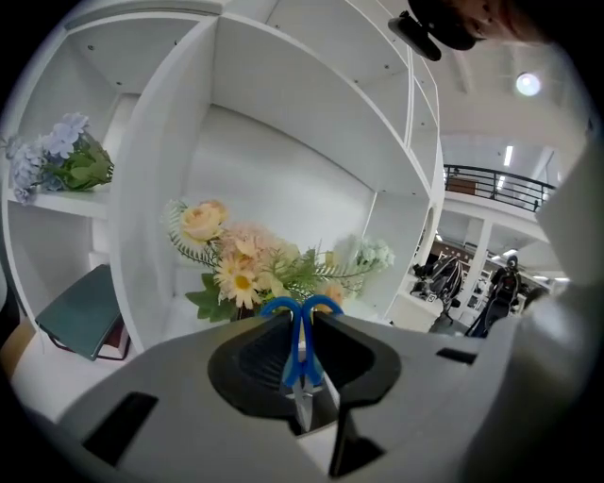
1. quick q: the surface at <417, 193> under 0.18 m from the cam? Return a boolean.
False
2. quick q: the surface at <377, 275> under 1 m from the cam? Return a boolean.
True
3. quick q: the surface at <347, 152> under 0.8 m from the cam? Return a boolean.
True
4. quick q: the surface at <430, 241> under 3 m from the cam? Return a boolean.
True
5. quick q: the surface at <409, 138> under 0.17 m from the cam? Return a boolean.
False
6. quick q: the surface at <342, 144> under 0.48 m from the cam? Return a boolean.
True
